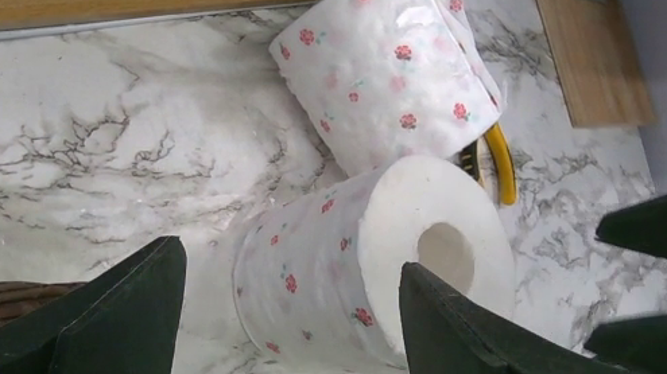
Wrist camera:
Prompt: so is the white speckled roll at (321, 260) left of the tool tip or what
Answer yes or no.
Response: No

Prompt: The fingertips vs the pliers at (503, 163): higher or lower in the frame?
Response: Lower

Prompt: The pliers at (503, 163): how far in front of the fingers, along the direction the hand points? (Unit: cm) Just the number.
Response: 26.3

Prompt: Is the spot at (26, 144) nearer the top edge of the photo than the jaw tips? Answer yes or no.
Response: Yes

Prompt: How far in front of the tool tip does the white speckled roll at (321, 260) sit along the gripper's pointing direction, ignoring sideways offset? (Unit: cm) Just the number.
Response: 5.5

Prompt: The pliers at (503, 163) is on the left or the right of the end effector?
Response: right

